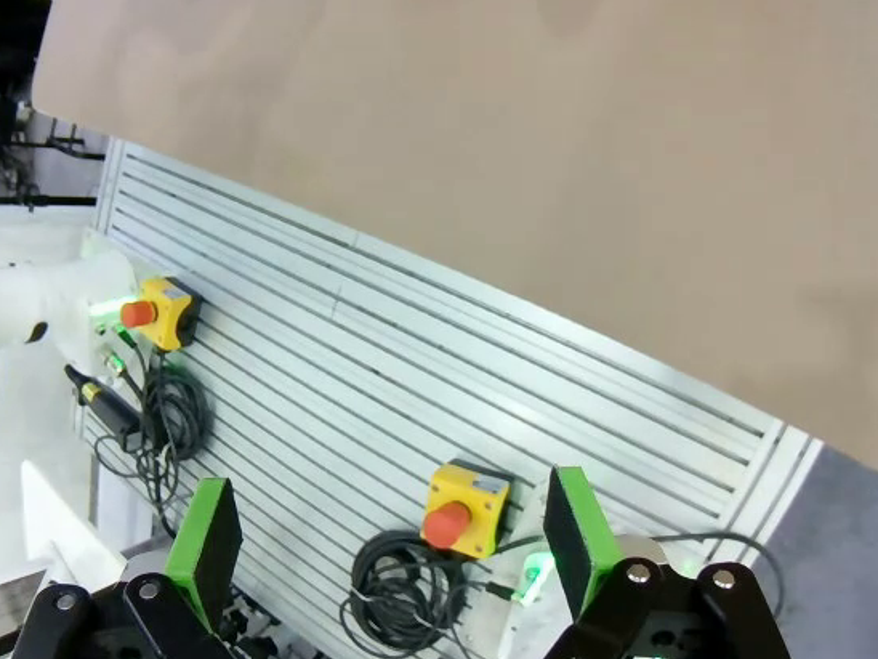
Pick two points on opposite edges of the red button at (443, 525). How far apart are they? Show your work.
True size ≈ 4.9 cm
Edges: (429, 544), (461, 503)
Size in the image = √((461 − 429)² + (544 − 503)²) = 52 px
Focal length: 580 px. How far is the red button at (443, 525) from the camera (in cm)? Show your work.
Distance = focal length × true size / size in the image = 580 × 4.9 / 52 = 54.7 cm
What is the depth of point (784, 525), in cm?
105.2
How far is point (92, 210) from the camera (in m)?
1.115
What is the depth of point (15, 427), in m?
1.365
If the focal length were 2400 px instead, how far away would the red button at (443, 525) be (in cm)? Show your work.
Distance = focal length × true size / size in the image = 2400 × 4.9 / 52 = 226.2 cm
